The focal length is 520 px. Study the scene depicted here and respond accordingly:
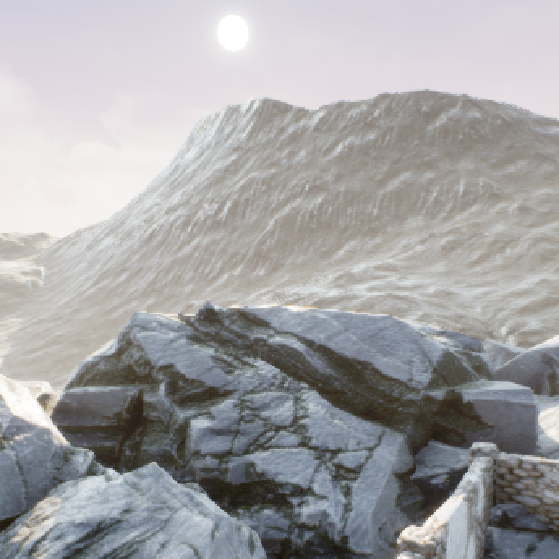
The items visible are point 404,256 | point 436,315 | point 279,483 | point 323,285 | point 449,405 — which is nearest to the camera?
point 279,483

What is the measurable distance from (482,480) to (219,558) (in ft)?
23.2

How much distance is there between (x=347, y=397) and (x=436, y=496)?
4.18m

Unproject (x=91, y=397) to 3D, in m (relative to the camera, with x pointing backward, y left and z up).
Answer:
(-17.26, 6.41, -4.14)

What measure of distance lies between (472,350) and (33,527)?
56.5 feet

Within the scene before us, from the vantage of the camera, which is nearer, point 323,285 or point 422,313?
point 422,313

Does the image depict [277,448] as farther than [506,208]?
No

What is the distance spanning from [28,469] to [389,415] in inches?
426

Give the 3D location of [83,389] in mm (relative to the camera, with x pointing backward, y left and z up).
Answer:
(-17679, 6839, -3947)

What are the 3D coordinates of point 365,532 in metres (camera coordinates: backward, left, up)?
(-12.02, -2.14, -6.29)

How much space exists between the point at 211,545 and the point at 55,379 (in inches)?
2643

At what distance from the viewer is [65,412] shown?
17279 millimetres

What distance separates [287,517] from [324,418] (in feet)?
11.3

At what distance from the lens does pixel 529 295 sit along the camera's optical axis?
4674 cm

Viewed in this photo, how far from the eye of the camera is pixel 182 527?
35.2 feet

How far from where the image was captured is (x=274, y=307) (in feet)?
65.8

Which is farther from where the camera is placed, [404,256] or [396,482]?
[404,256]

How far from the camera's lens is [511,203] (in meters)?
77.7

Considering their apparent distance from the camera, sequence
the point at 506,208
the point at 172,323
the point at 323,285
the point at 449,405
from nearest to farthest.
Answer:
the point at 449,405 → the point at 172,323 → the point at 323,285 → the point at 506,208

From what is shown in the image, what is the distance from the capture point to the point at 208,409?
1563 centimetres

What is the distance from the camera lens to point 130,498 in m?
11.7

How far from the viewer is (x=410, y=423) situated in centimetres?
1616

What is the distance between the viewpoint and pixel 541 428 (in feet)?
58.6
